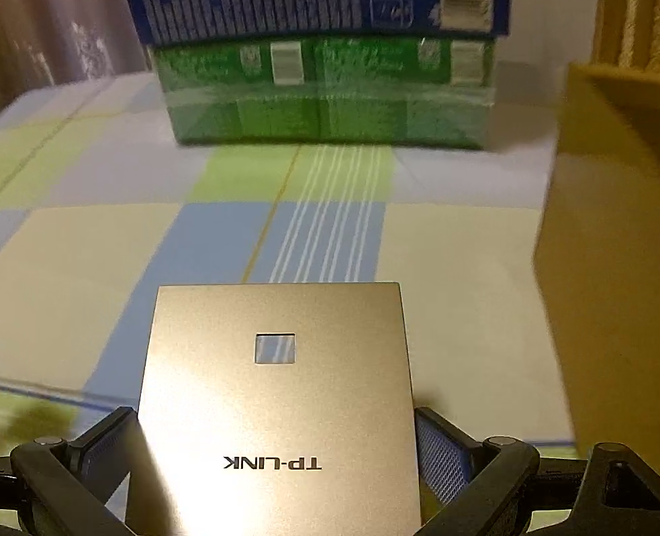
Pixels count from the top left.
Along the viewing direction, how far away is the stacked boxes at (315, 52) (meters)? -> 0.346 meters
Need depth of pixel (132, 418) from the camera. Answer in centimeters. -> 12.5 centimeters
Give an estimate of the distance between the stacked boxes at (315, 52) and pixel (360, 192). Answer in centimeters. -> 10.9 centimeters
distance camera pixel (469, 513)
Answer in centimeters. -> 6.9 centimeters
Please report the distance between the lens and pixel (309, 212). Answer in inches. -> 13.4 inches
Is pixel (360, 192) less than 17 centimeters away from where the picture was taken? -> no
